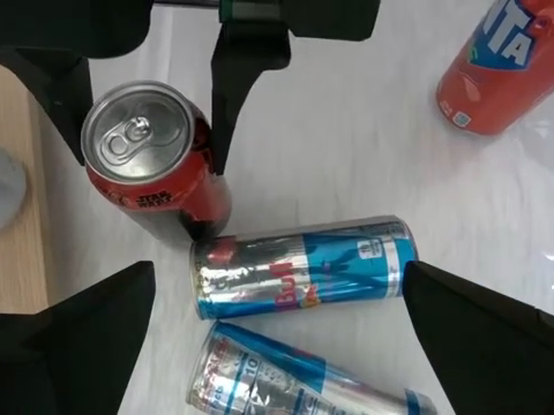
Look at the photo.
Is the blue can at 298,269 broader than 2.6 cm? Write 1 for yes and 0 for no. 1
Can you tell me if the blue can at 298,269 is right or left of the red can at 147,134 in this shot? right
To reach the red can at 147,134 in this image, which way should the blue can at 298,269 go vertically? up
